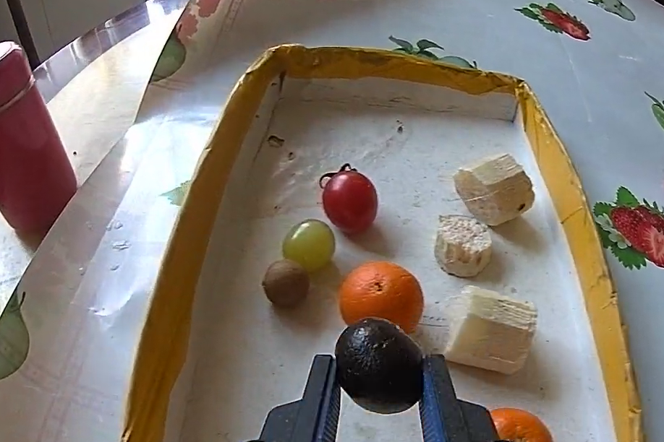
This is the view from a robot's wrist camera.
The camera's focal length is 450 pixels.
5 cm of clearance, enough for the small brown fruit @ x=284, y=284? True or false?
true
Estimate the distance from the camera to the red flask @ x=11, y=137.
19.6 cm
